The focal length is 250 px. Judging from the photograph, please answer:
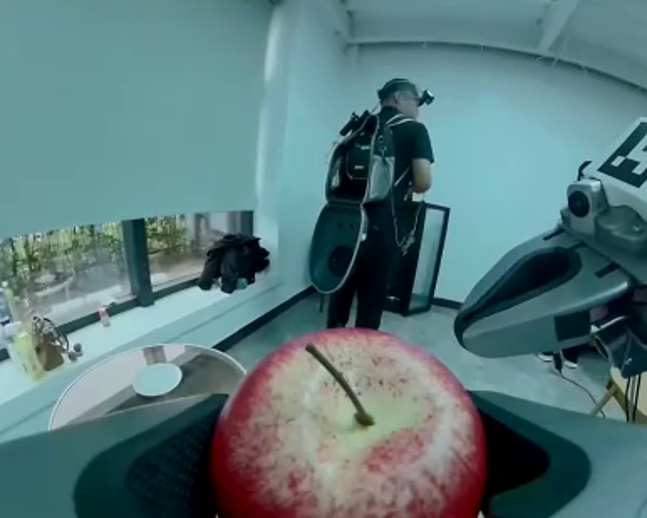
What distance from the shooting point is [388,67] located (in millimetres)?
2540

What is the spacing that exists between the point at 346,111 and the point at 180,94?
2.061 m

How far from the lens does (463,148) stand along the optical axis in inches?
94.05

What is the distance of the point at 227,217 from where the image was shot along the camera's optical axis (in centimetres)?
210.6

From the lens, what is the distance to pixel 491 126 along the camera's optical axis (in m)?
2.223

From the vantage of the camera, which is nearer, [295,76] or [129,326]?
[129,326]

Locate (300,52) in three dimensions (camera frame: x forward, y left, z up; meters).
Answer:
(1.870, 0.223, 1.778)

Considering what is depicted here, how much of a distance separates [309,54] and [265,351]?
8.391 ft

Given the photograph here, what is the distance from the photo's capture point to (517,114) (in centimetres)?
208.6

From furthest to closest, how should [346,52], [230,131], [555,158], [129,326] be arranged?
[346,52] → [555,158] → [230,131] → [129,326]

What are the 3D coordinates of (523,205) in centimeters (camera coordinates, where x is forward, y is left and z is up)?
(221.7, -211.6, 60.7)

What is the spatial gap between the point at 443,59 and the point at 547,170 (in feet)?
5.514

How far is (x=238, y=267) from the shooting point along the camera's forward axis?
1818 mm

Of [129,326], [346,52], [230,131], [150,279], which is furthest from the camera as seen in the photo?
[346,52]

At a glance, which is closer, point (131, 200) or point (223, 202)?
point (131, 200)

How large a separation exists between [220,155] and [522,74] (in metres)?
3.149

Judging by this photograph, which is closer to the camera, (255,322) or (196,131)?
(196,131)

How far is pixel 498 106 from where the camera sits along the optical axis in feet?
7.059

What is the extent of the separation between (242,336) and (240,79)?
1.926m

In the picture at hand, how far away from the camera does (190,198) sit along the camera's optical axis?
151.6 cm

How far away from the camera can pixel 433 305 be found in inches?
107.94

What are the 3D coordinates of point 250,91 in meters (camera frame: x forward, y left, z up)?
(1.770, 0.580, 1.304)

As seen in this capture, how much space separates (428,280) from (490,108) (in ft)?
6.667
